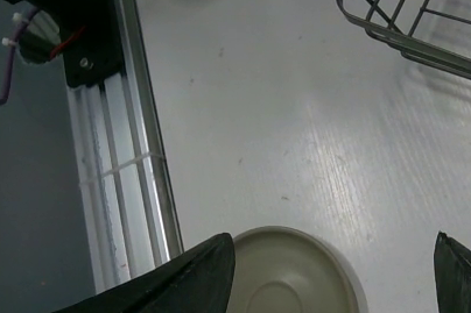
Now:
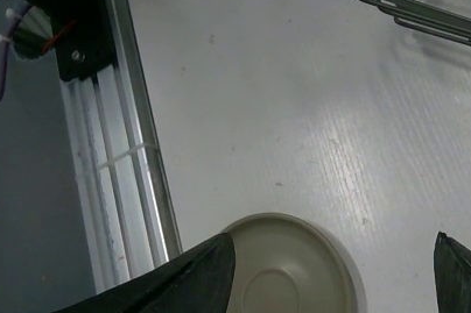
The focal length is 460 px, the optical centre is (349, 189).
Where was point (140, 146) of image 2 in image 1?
[146, 155]
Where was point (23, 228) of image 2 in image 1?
[23, 232]
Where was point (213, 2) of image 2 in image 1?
[225, 17]
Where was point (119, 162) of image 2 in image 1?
[124, 170]
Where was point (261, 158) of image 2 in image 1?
[268, 173]
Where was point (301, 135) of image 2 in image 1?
[308, 152]
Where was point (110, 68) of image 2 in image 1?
[117, 76]
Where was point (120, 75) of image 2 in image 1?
[128, 83]
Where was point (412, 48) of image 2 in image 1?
[419, 73]
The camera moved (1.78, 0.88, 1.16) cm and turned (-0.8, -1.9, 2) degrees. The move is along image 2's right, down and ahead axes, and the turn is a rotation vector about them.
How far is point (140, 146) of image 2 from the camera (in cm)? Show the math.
In image 1: (146, 155)
Lens distortion: small
Corrected for the turn = (146, 155) rotated by (0.8, 1.9, -2) degrees = (163, 156)
Shift in x = 163 - 140 = 23 px
Pixels from centre = 163 - 349 = -186 px
Depth = (focal length * move right - pixels from centre * move ahead) / shift = (460 * 1.78 - (-186) * 1.16) / 23 = (818.8 - (-215.76)) / 23 = 1034.56 / 23 = 45.0 cm
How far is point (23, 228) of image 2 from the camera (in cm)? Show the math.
In image 1: (23, 232)
Lens distortion: small
Corrected for the turn = (23, 232) rotated by (0.8, 1.9, -2) degrees = (47, 235)
Shift in x = 47 - 23 = 24 px
Pixels from centre = 47 - 349 = -302 px
Depth = (focal length * move right - pixels from centre * move ahead) / shift = (460 * 1.78 - (-302) * 1.16) / 24 = (818.8 - (-350.32)) / 24 = 1169.12 / 24 = 48.7 cm
